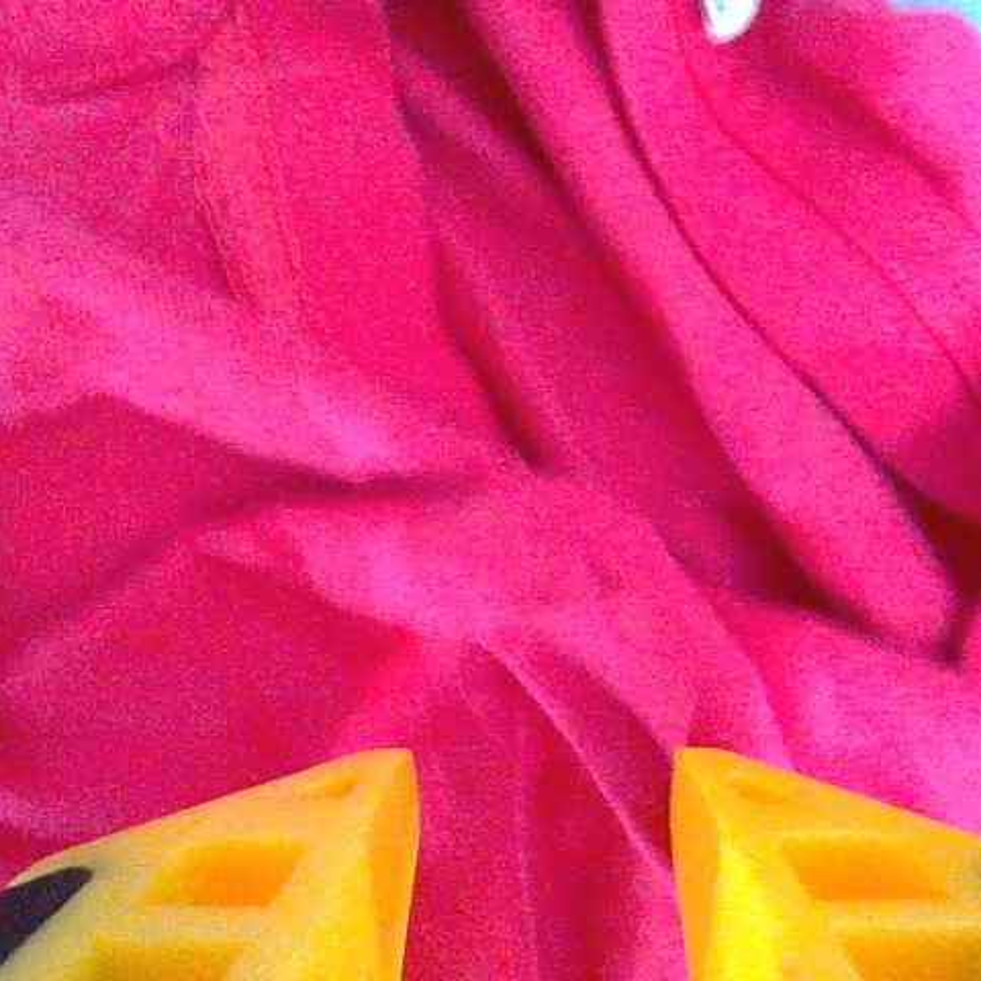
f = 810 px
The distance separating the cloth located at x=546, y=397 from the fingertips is 6 centimetres.
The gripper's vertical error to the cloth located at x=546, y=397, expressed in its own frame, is 3 centimetres up.
